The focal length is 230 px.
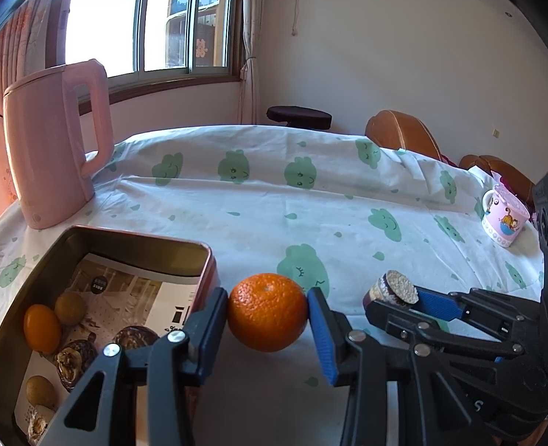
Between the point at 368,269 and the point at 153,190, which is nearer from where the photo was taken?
the point at 368,269

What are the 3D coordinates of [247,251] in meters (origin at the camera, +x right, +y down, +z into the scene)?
(-0.024, 0.026, 0.199)

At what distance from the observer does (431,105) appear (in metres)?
1.710

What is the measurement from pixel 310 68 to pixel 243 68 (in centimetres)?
68.9

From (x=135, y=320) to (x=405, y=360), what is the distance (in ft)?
0.554

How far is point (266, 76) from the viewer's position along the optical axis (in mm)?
2065

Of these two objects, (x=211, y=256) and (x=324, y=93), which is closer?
(x=211, y=256)

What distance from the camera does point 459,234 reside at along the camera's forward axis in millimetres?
260

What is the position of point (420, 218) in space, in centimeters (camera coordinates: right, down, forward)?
(21.5, -1.0, 28.1)

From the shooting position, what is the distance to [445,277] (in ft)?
0.619

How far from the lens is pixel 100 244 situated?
6.14 inches

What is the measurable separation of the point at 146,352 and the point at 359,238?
0.721 feet

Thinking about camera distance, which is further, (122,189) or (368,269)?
(122,189)

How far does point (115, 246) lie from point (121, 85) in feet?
4.086

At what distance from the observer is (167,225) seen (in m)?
0.219

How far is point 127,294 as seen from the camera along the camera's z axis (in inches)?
5.77

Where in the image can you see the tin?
(205, 264)

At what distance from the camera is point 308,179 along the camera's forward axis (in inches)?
11.88
